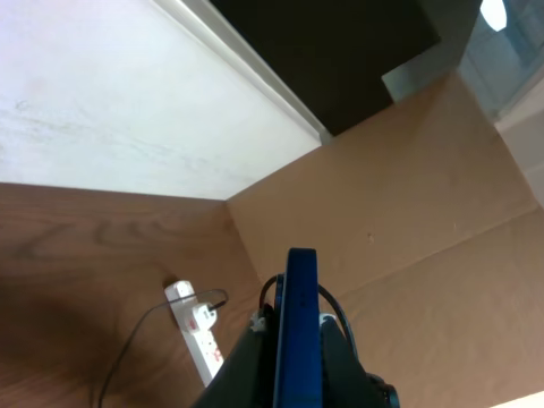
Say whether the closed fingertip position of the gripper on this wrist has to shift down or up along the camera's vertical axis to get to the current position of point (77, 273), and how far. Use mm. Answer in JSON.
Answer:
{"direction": "down", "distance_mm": 72}

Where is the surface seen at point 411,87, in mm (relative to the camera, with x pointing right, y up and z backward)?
(376, 312, -962)

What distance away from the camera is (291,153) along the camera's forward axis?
999mm

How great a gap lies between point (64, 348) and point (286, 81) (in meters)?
0.590

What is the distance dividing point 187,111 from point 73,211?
25.8 cm

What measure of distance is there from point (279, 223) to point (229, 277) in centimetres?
21.9

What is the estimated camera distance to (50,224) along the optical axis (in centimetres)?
57.8

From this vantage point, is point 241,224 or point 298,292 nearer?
point 298,292

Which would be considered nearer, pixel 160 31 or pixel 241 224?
pixel 160 31

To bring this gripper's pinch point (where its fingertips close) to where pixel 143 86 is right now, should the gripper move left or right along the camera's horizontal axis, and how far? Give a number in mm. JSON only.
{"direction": "left", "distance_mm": 164}

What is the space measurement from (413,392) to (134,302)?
0.735 metres

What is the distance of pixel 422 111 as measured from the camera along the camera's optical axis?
0.936 m

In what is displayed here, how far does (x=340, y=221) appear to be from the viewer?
101.5cm

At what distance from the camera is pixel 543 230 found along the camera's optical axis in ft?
2.704

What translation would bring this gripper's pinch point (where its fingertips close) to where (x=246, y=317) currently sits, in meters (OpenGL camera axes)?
(-0.069, -0.259, -0.856)

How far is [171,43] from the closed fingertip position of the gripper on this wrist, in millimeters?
403

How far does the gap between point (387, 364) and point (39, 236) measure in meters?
0.846

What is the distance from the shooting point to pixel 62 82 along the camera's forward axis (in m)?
0.408

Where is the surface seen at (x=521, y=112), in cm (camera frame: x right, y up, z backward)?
(181.3, 66.2, -253.6)

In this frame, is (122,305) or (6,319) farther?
(122,305)

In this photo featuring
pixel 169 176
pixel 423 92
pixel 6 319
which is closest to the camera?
pixel 6 319

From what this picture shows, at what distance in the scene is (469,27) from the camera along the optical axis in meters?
0.869

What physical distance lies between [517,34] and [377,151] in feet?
9.109

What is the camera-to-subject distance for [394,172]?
96.0cm

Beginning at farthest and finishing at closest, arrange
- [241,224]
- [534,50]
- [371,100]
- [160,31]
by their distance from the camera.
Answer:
[534,50], [241,224], [371,100], [160,31]

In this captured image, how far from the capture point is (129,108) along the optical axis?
0.500m

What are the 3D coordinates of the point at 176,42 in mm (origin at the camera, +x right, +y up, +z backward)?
(-107, 181, -420)
